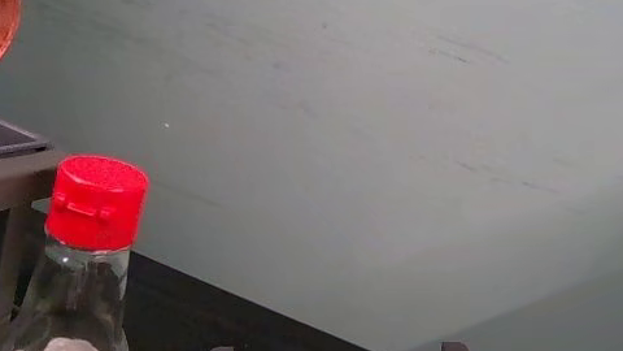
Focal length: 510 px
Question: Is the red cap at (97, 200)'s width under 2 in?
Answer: Yes.

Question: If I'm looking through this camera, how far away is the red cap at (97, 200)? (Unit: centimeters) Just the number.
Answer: 15.9

